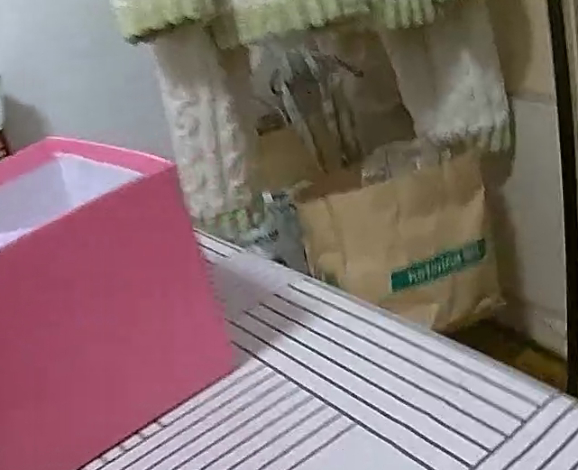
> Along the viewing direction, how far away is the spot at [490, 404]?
10.1 inches
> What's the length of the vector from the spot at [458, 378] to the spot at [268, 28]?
27.9 inches
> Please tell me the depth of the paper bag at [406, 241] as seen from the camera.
41.8 inches
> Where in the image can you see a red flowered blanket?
not in view
